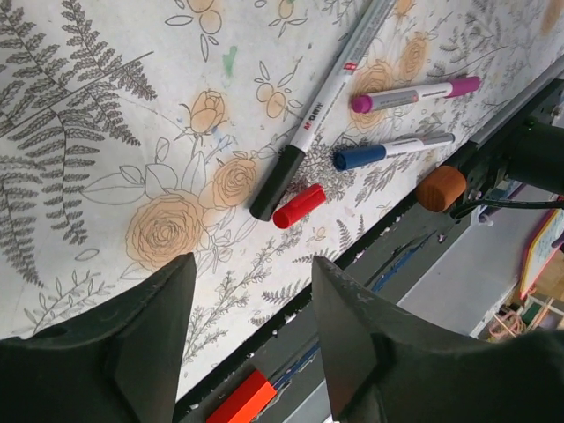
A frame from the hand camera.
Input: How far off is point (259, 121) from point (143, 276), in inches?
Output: 3.6 inches
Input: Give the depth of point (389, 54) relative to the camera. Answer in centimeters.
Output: 22.8 centimeters
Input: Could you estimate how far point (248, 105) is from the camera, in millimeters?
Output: 174 millimeters
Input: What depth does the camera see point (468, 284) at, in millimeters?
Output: 573 millimeters
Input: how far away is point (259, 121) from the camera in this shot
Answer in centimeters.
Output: 18.2 centimeters
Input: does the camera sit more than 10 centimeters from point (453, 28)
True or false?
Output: True
